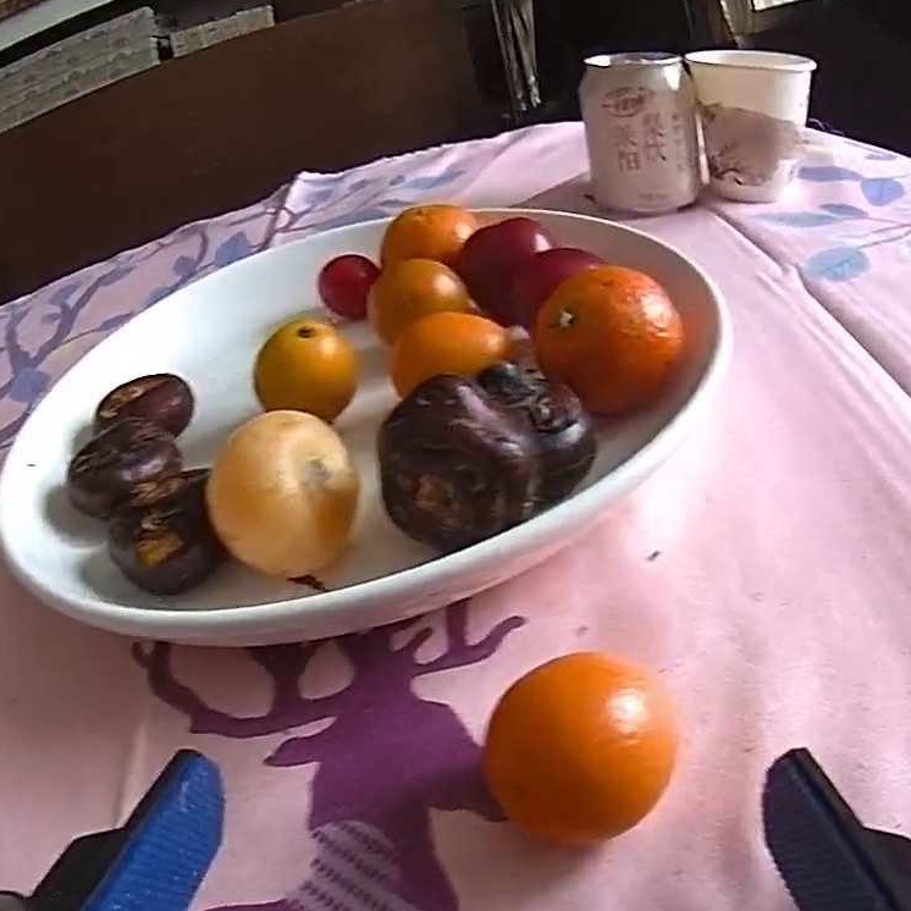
In the actual world, the paper cup located at (752,119) is how far from the loose orange located at (581,747)? Answer in a sentence.
The estimated distance from the loose orange located at (581,747) to the paper cup located at (752,119) is 14.3 inches.
the loose orange located at (581,747) broader than 0.6 inches
(yes/no)
Yes.
whats closer to the camera the loose orange located at (581,747) or the drink can located at (642,131)
Answer in a sentence.
For the loose orange located at (581,747) versus the drink can located at (642,131), closer to the camera is the loose orange.
Range to the paper cup located at (752,119)? Answer in a sentence.
The depth of the paper cup located at (752,119) is 13.2 inches.
